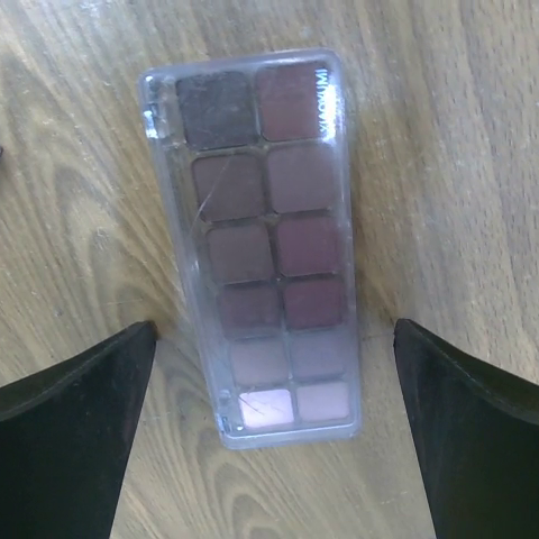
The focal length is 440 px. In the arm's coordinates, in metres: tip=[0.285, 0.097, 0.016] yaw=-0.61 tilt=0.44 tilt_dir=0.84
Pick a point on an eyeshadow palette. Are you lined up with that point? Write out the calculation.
Eyeshadow palette: at (247, 134)
Spot straight below the gripper: (271, 326)
Gap right in the image: about -0.004 m
Gap up in the image: about 0.064 m
Image right, in the arm's axes = (cos(yaw), sin(yaw)) = (cos(-0.61), sin(-0.61)) = (0.820, -0.573)
Image up, in the arm's axes = (-sin(yaw), cos(yaw)) = (0.573, 0.820)
Move = gap right * image right + gap up * image up = -0.004 * (0.820, -0.573) + 0.064 * (0.573, 0.820) = (0.033, 0.055) m
Target = tip + move = (0.285, 0.097) + (0.033, 0.055) = (0.318, 0.152) m
Distance to move = sqrt(0.033^2 + 0.055^2) = 0.064 m
Lined up (within 0.02 m)? 0.064 >= 0.02, so no
